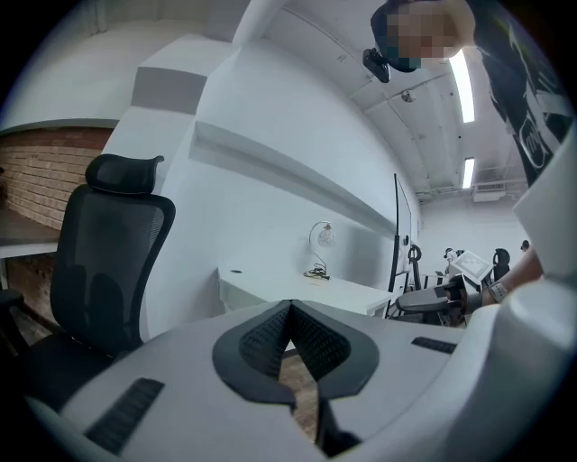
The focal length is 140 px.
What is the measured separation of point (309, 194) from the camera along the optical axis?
1.067 meters

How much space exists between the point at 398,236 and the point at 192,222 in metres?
1.424

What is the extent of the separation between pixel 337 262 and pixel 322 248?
0.808 feet

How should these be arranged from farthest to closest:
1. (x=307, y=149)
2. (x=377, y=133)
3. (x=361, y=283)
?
(x=377, y=133) → (x=361, y=283) → (x=307, y=149)

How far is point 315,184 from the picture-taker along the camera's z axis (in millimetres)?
1087

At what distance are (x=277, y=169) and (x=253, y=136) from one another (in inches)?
11.36

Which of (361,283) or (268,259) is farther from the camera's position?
(361,283)

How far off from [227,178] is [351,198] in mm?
1076

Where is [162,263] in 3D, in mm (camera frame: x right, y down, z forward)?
(-653, 165, 549)

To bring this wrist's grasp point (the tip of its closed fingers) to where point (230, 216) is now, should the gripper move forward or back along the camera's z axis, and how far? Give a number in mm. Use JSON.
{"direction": "forward", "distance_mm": 642}

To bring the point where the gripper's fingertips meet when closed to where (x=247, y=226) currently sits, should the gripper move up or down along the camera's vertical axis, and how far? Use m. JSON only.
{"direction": "up", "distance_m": 0.080}

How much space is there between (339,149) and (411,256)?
1420 mm

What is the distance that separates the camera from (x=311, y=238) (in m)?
1.059

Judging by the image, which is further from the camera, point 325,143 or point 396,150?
point 396,150

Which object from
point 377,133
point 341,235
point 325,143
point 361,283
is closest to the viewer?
point 325,143

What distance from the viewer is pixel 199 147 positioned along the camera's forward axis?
65.4cm

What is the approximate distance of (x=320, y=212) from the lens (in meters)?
1.122

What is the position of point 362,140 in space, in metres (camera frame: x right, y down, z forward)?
(0.943, -1.157, 1.413)

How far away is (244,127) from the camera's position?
2.133 ft

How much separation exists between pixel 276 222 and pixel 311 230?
0.311 m

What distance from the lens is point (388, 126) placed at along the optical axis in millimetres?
1691

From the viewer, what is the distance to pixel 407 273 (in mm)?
1537

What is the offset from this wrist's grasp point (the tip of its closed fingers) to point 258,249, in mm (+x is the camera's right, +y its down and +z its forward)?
(-196, 60, 723)

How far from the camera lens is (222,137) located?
649 millimetres

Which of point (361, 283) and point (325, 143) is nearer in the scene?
point (325, 143)

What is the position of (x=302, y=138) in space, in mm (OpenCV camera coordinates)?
(101, -672, 870)

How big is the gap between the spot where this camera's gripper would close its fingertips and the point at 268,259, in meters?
0.778
